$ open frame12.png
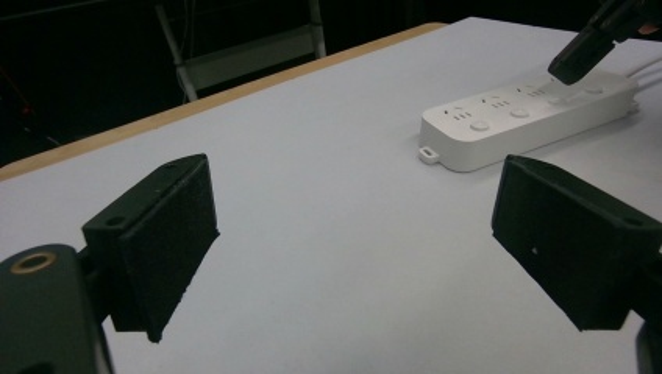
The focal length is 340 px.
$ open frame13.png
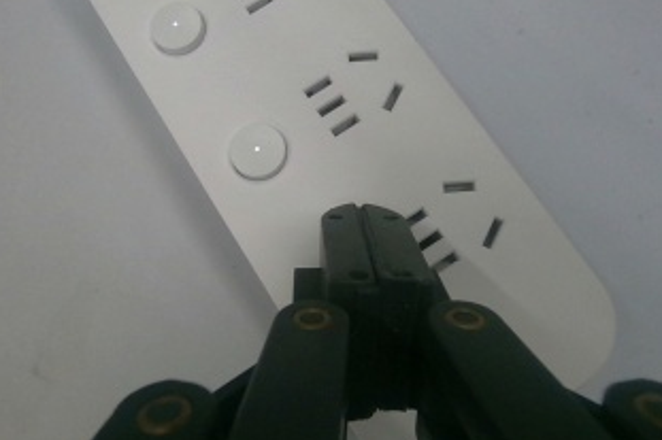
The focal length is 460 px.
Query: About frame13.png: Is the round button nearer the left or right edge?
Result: left
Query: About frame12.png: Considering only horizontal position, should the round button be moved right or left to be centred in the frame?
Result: left
